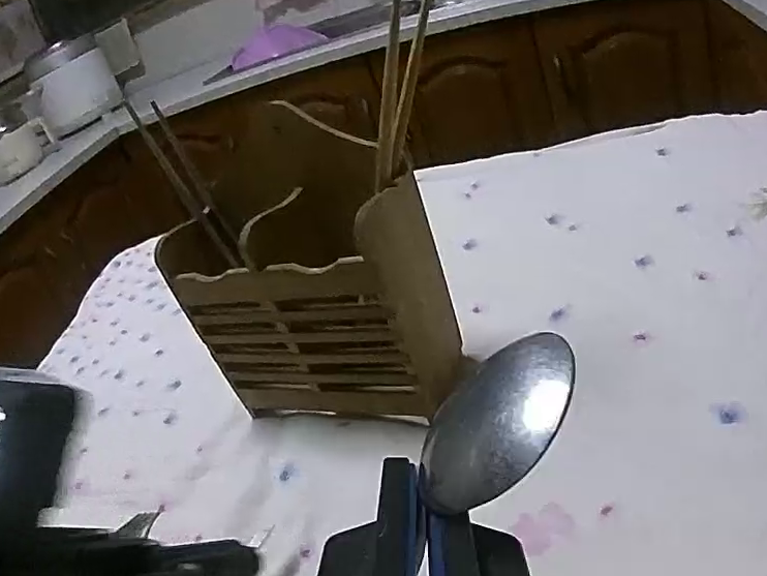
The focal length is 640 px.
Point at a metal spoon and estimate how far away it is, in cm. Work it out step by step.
Location: (493, 425)
Edge pixels: (423, 499), (571, 350)
Apparent span = √((571 − 423)² + (499 − 350)²) = 210 px
Physical span ≈ 3.8 cm
Depth = focal length × physical span ÷ apparent span = 640 × 3.8 ÷ 210 = 11.6 cm
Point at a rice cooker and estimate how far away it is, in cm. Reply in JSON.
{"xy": [74, 80], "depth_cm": 159.3}
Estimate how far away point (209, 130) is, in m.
1.449
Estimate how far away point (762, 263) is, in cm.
38.0
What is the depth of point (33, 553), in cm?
17.0
